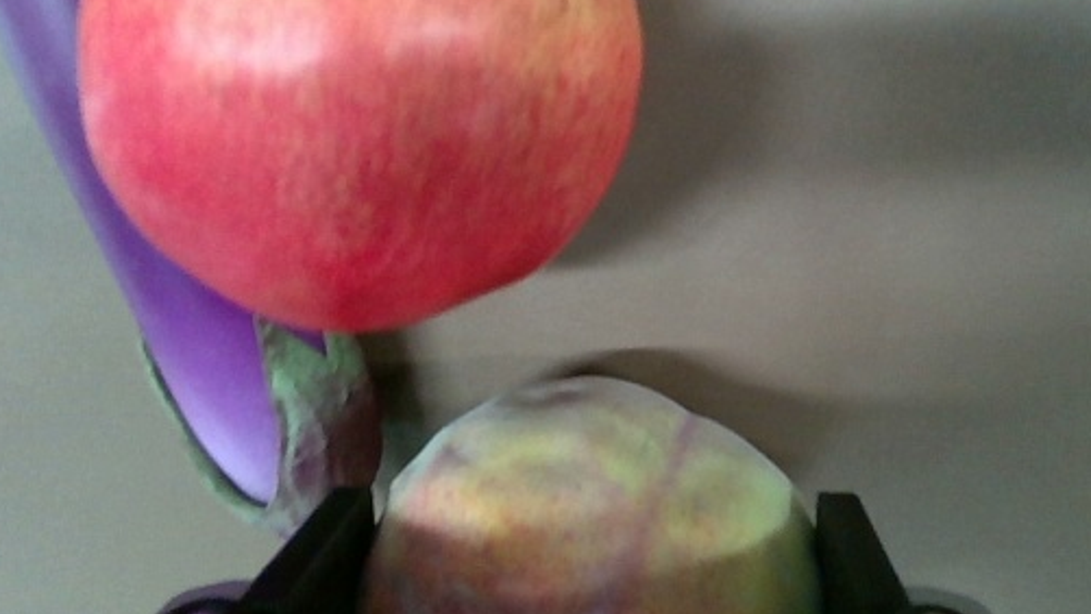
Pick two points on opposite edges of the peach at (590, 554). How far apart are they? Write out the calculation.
True span ~ 7.3 cm
Opposite edges: (373, 554), (813, 554)
Span in pixels = 813 - 373 = 440 px
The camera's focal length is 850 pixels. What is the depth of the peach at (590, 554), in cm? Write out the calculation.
Depth = focal length * true span / span in pixels = 850 * 7.3 / 440 = 14.1 cm
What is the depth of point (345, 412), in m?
0.17
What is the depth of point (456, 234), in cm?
10.9
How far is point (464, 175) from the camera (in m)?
0.10
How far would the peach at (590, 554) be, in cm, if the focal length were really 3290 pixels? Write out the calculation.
Depth = focal length * true span / span in pixels = 3290 * 7.3 / 440 = 54.6 cm
